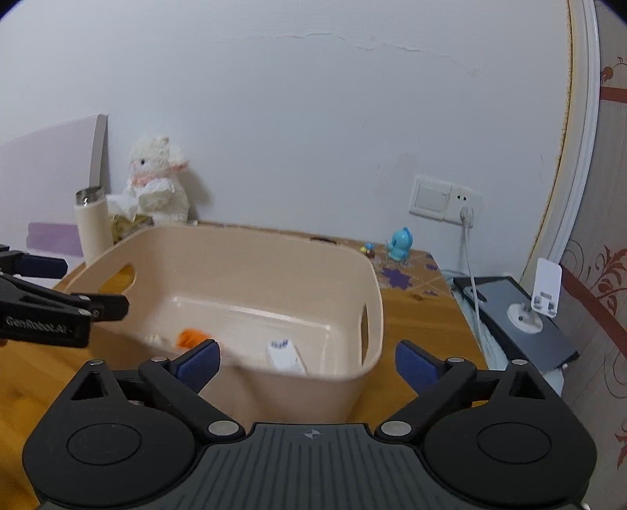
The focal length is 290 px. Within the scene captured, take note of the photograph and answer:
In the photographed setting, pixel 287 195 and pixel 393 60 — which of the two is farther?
pixel 287 195

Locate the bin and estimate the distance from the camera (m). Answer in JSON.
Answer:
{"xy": [220, 251], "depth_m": 0.374}

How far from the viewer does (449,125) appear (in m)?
0.531

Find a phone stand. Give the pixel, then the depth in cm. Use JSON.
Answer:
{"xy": [539, 297], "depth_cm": 45.3}

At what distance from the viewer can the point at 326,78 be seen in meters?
0.510

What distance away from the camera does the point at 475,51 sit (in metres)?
0.428

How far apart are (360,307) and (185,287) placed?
0.253 metres

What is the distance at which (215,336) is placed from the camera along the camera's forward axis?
36.0 cm

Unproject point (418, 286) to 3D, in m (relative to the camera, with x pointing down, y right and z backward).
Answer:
(0.021, 0.208, -0.536)

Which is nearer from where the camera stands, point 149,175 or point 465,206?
point 149,175

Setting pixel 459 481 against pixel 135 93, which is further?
pixel 135 93

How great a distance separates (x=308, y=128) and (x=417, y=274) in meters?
0.384

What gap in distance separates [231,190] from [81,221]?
0.358 m

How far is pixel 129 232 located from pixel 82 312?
1.396 feet

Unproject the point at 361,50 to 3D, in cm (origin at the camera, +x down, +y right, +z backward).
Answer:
(-46.7, 10.5, -47.0)

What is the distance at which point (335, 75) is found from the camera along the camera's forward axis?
19.89 inches

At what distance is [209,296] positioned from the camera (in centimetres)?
40.8

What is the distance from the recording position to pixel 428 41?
0.437 m

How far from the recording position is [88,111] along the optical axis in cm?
54.2

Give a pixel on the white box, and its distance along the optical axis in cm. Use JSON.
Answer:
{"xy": [283, 353], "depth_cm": 33.5}
